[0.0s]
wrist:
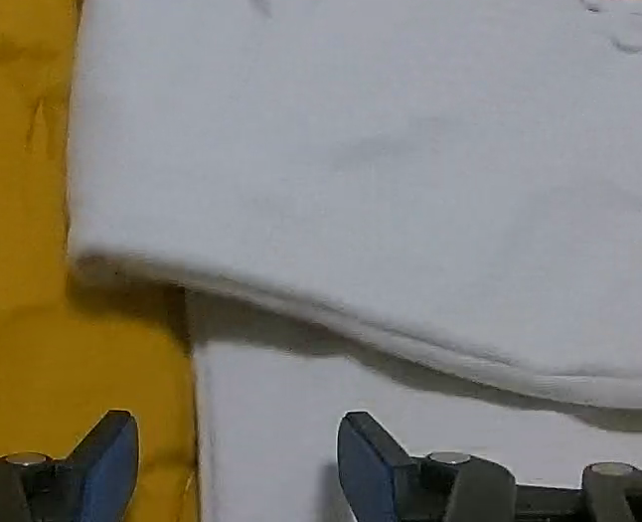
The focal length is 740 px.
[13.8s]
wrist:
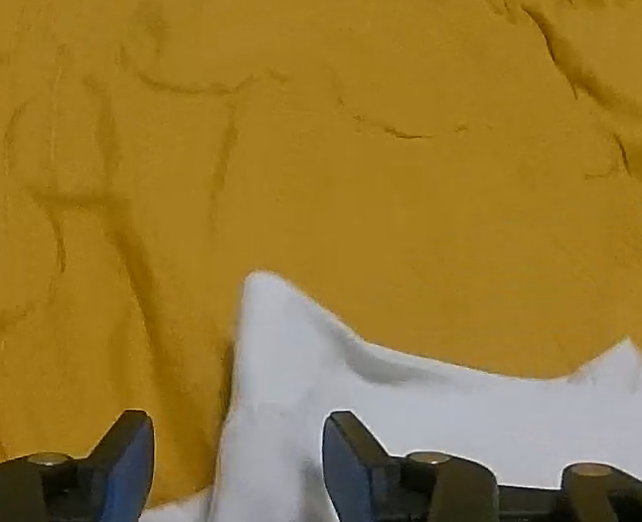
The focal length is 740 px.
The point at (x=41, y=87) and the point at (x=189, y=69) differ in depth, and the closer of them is the point at (x=41, y=87).
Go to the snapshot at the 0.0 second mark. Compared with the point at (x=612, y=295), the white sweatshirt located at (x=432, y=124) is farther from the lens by 4 centimetres.
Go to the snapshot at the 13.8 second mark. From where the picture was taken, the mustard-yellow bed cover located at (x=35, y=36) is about 32 centimetres away.
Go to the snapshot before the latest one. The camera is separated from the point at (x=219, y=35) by 29 centimetres.
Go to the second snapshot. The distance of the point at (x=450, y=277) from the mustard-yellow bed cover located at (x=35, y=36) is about 22 centimetres.
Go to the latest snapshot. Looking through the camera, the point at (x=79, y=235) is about 25 centimetres away.
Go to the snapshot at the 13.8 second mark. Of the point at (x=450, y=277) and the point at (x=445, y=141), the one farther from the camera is the point at (x=445, y=141).
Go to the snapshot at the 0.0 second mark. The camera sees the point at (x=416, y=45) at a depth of 33 centimetres.
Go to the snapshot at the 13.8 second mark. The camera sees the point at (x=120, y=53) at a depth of 33 centimetres.
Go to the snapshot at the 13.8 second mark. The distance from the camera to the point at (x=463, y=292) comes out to 29 centimetres.
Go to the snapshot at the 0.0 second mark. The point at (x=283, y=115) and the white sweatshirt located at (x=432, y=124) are 6 centimetres apart.
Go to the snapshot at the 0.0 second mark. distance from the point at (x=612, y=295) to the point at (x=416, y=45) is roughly 15 centimetres
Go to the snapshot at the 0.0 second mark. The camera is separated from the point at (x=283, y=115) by 27 centimetres.
